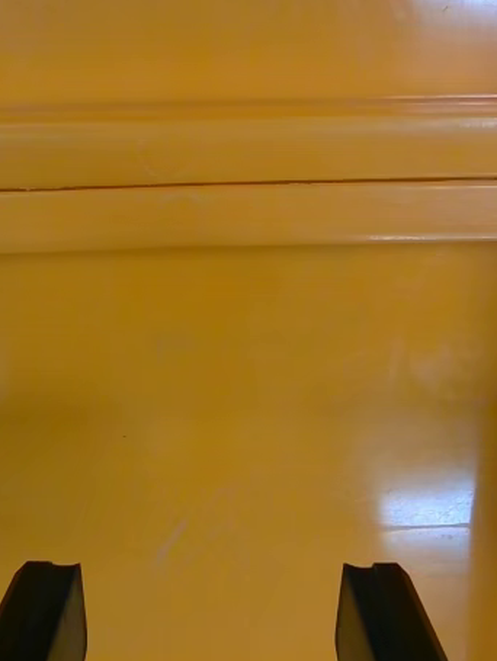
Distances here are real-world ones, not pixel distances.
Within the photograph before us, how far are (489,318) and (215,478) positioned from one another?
126 millimetres

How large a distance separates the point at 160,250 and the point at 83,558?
141 millimetres

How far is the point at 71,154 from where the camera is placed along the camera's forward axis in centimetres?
13.1

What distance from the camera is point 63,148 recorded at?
0.130 metres

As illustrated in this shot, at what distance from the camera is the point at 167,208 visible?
0.451 ft

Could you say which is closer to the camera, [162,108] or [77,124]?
[77,124]

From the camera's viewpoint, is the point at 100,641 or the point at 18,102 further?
the point at 100,641

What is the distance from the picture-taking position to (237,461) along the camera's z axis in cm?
23.8

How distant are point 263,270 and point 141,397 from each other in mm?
69

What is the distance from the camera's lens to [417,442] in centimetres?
24.3

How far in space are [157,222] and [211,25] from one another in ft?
0.278

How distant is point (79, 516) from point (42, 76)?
173mm

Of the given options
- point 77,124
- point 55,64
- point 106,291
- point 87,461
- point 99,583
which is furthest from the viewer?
point 99,583

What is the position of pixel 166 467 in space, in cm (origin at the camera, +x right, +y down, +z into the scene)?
(-3.4, 5.6, 23.6)

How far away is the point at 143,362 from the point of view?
0.720 feet

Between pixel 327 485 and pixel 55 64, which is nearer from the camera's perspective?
pixel 55 64

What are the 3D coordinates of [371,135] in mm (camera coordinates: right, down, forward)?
(29, -46, 136)

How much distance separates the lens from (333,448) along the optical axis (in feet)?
0.789

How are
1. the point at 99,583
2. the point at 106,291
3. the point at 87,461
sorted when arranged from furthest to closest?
the point at 99,583
the point at 87,461
the point at 106,291

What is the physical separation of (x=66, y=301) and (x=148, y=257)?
0.115 feet

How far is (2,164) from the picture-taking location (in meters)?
0.131

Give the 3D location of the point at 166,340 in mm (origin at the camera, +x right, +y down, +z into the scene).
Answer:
(-31, 4, 217)

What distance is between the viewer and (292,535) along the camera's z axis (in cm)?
25.4
